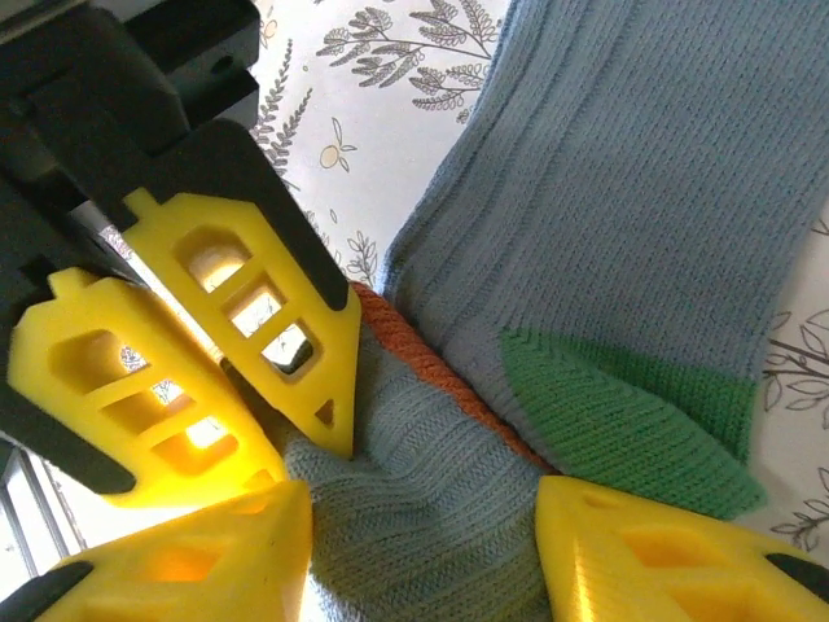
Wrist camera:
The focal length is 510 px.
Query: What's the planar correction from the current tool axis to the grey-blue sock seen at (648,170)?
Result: Right 47mm and up 54mm
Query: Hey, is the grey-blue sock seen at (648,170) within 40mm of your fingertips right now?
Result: No
